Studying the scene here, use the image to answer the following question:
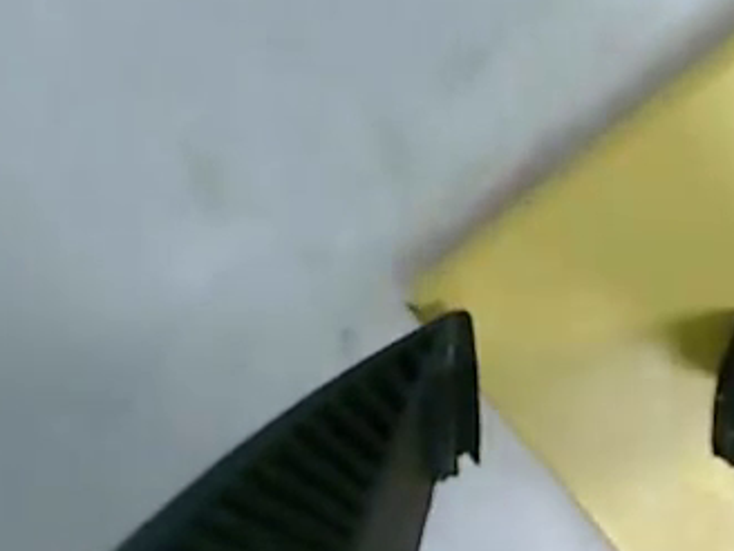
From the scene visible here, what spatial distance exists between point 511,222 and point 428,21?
0.094 feet

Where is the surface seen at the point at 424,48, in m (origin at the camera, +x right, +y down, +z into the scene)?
(0.007, -0.030, 0.132)

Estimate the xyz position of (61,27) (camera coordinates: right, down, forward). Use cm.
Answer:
(-4.0, -3.3, 14.1)

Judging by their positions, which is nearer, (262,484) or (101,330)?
(262,484)

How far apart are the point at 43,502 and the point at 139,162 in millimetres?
54

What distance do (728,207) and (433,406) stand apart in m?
0.046

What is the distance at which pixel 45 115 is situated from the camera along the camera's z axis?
0.475 feet

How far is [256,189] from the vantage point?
0.469ft

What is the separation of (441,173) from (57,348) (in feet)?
0.202

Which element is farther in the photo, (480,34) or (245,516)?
(480,34)

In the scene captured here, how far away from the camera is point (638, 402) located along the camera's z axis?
135mm

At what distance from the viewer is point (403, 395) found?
0.376 ft

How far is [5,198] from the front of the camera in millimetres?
150

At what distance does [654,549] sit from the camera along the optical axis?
143 mm

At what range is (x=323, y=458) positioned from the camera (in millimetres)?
106

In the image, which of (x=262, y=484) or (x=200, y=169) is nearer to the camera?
(x=262, y=484)

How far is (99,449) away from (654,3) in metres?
0.102

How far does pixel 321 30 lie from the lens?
0.135 m

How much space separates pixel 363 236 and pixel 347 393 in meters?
0.033

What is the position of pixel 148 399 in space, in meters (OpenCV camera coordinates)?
(-0.031, 0.018, 0.155)

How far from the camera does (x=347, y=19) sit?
0.133 m
